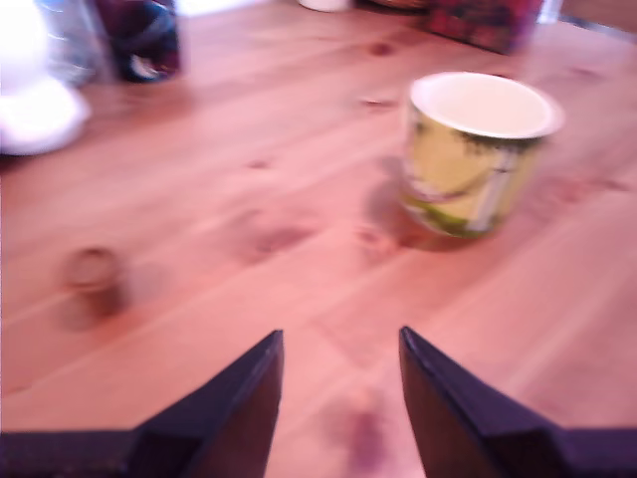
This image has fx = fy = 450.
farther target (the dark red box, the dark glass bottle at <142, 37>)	The dark red box.
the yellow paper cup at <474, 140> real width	7.3cm.
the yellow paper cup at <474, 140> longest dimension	10.7cm.
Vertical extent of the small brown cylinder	3.2cm.
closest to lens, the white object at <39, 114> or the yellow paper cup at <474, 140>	The yellow paper cup.
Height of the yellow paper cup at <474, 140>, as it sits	8.0cm.
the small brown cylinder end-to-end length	3.6cm.
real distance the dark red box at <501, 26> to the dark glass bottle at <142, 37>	39.1cm.
